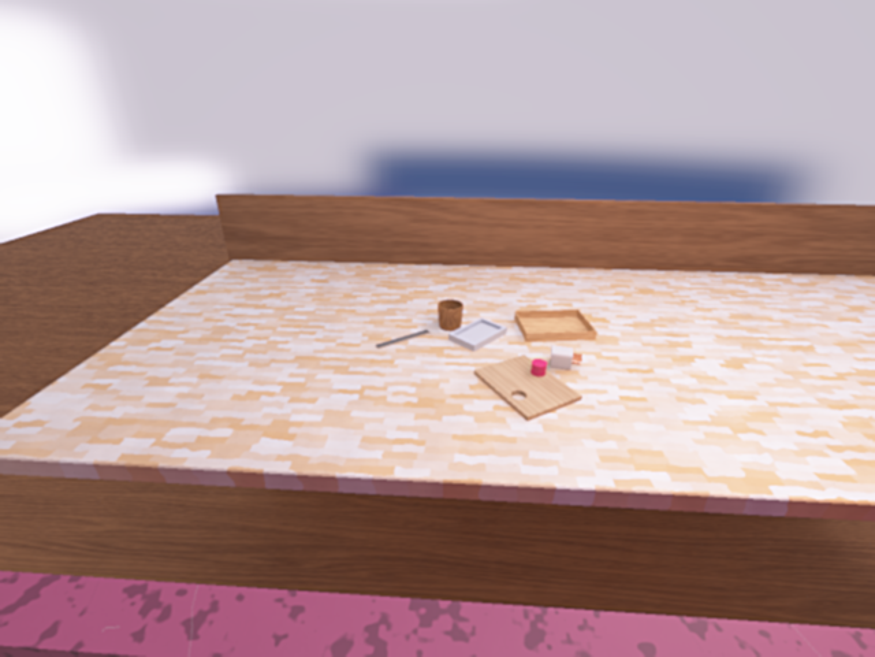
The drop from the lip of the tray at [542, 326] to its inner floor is 1.7 centimetres.
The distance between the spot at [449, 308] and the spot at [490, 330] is 9.6 centimetres.
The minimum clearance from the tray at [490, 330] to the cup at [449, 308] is 1.3 centimetres.
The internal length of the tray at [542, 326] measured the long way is 13.0 centimetres.
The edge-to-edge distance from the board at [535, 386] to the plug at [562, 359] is 1.6 centimetres.
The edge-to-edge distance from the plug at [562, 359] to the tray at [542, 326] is 6.7 centimetres.
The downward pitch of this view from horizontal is 27 degrees.
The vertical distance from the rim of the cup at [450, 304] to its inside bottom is 4.0 centimetres.
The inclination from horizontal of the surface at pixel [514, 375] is 0 degrees.
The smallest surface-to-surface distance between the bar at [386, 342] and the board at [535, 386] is 16.0 centimetres.
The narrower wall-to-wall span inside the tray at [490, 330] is 5.1 centimetres.
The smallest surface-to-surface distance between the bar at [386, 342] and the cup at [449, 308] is 2.7 centimetres.
